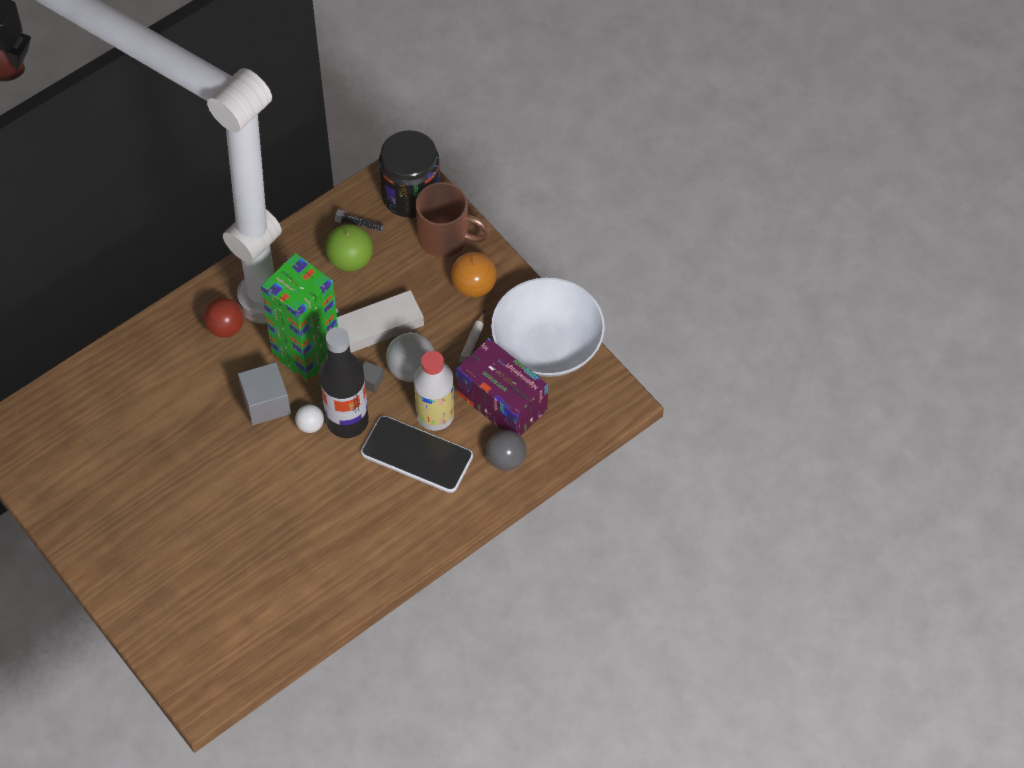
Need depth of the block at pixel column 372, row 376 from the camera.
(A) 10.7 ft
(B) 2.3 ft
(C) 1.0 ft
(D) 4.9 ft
(A) 10.7 ft
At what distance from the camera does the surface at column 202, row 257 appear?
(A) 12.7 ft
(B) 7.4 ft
(A) 12.7 ft
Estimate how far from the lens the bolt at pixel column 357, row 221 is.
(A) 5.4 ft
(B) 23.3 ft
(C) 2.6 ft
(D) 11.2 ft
(D) 11.2 ft
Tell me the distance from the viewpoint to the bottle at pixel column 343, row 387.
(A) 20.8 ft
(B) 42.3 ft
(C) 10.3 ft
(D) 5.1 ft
(C) 10.3 ft
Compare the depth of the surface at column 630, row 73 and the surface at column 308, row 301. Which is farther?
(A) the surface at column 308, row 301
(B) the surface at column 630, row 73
(B) the surface at column 630, row 73
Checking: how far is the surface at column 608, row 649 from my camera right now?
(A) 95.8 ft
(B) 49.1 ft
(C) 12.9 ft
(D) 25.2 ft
(C) 12.9 ft
